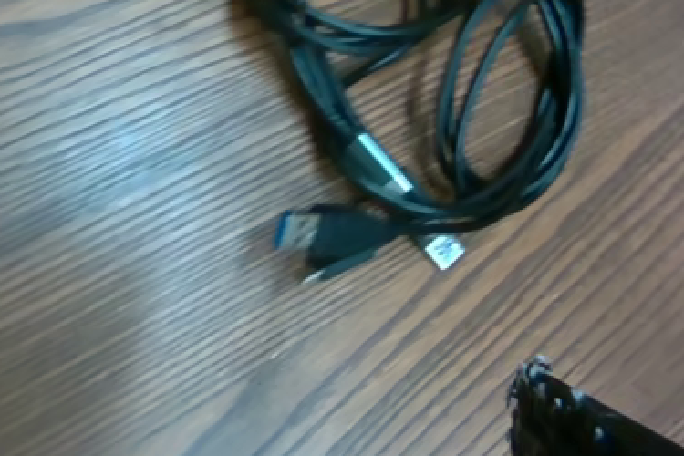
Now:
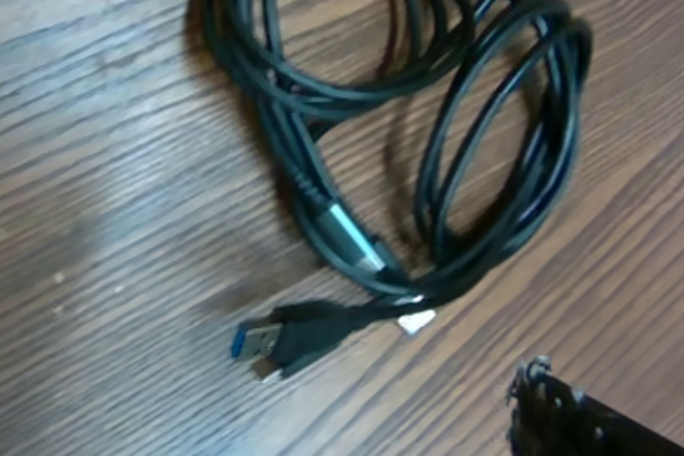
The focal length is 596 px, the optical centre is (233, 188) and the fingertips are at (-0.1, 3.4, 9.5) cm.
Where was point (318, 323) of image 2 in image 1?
[353, 219]
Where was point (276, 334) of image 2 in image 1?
[314, 225]
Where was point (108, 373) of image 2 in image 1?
[166, 290]
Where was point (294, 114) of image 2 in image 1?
[321, 54]
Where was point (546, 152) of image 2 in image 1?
[556, 108]
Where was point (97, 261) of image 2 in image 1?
[157, 190]
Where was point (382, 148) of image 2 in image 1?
[404, 102]
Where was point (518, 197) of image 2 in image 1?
[534, 145]
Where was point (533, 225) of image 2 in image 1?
[552, 171]
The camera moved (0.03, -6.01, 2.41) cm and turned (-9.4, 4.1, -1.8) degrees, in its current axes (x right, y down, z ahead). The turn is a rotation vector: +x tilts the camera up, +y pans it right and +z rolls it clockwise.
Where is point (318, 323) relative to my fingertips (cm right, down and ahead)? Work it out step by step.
In image 1: (353, 219)
Lens distortion: small
Corrected for the turn = (353, 219) rotated by (9.4, -4.1, 1.8) degrees = (310, 124)
Parallax in y = 124 - 323 = -199 px
Pixels from centre = 124 - 188 = -64 px
Depth = (focal length * move down - pixels from centre * move ahead) / parallax = (596 * (-6.01) - (-64) * 2.41) / (-199) = (-3581.96 - (-154.24)) / (-199) = -3427.72 / (-199) = 17.2 cm
Right of the camera = (x - centre x) * depth / focal length = (318 - 233) * 17.2 / 596 = 2.5 cm
Down from the camera = (y - centre y) * depth / focal length = (323 - 188) * 17.2 / 596 = 3.9 cm
From the fingertips = (right, down, depth) - fingertips = (2.5, 3.9, 17.2) - (-0.1, 3.4, 9.5) = (2.6, 0.5, 7.7) cm
Between the fingers? no
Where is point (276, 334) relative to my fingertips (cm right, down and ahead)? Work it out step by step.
In image 1: (314, 225)
Lens distortion: small
Corrected for the turn = (314, 225) rotated by (9.4, -4.1, 1.8) degrees = (271, 129)
Parallax in y = 129 - 334 = -205 px
Pixels from centre = 129 - 188 = -59 px
Depth = (focal length * move down - pixels from centre * move ahead) / parallax = (596 * (-6.01) - (-59) * 2.41) / (-205) = (-3581.96 - (-142.19)) / (-205) = -3439.77 / (-205) = 16.8 cm
Right of the camera = (x - centre x) * depth / focal length = (276 - 233) * 16.8 / 596 = 1.2 cm
Down from the camera = (y - centre y) * depth / focal length = (334 - 188) * 16.8 / 596 = 4.1 cm
From the fingertips = (right, down, depth) - fingertips = (1.2, 4.1, 16.8) - (-0.1, 3.4, 9.5) = (1.3, 0.7, 7.3) cm
Between the fingers? no
